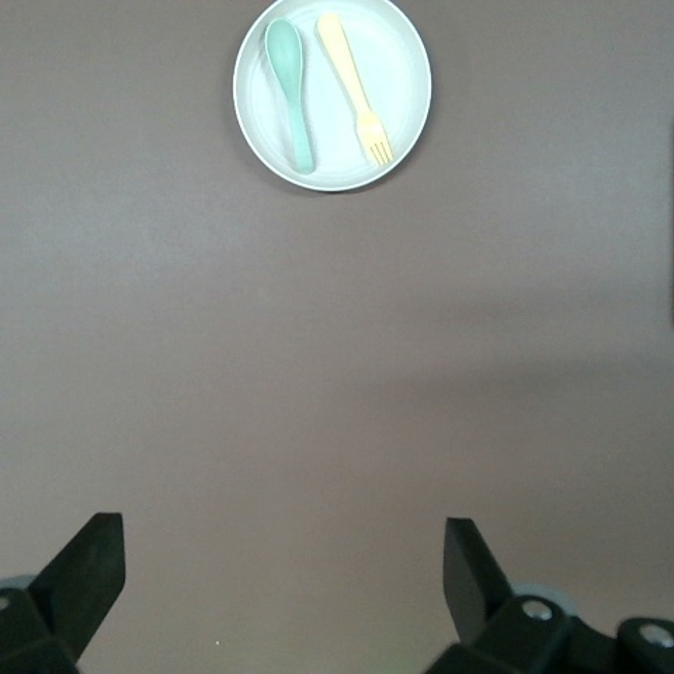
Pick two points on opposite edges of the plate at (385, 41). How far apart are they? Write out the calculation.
Actual size ≈ 20.2 cm
Edge pixels: (233, 95), (430, 95)
Size in the image = 430 − 233 = 197 px
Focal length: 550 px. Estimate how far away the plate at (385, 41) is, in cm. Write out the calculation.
Distance from the camera = focal length × actual size / size in the image = 550 × 20.2 / 197 = 56.4 cm
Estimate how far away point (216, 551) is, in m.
0.644
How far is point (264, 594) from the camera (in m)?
0.651
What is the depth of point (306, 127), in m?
0.572
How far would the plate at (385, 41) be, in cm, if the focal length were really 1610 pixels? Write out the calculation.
Distance from the camera = focal length × actual size / size in the image = 1610 × 20.2 / 197 = 165.1 cm
